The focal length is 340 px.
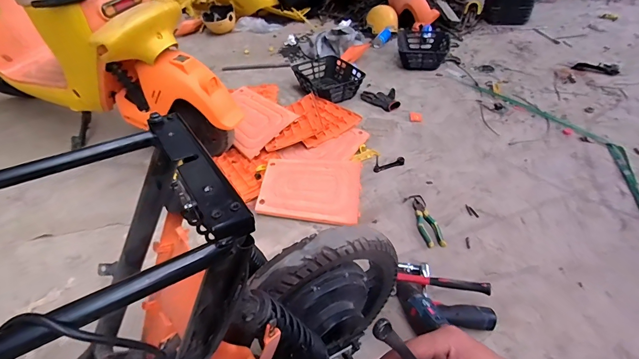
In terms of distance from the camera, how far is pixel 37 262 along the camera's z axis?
99.8 cm

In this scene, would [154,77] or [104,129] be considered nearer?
[154,77]

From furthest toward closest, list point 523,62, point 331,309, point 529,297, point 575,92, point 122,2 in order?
1. point 523,62
2. point 575,92
3. point 122,2
4. point 529,297
5. point 331,309

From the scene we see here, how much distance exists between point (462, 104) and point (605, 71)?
91.7 centimetres

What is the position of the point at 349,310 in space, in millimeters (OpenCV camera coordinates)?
(53, 231, 604)

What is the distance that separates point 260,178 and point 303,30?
5.029ft

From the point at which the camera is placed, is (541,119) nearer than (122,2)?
No

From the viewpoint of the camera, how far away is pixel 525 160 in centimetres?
126.4

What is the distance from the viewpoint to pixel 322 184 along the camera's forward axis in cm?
113.1

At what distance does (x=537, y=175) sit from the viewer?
1.21 meters

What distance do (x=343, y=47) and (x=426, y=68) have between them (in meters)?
0.47

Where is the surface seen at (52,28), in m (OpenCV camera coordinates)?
(-0.853, -0.482, 1.096)

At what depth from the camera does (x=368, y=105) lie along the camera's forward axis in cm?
158.3

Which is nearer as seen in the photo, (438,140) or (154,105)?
(154,105)

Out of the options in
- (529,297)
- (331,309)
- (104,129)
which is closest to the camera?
(331,309)

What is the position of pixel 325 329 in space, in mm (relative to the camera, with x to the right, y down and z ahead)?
(11, 250, 572)

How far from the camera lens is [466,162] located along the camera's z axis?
1264 mm

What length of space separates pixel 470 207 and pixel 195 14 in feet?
7.28

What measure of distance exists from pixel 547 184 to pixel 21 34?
2088 mm

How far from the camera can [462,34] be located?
87.83 inches

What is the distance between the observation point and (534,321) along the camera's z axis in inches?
32.30

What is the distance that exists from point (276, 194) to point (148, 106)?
1.731ft

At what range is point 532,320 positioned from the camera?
824 millimetres
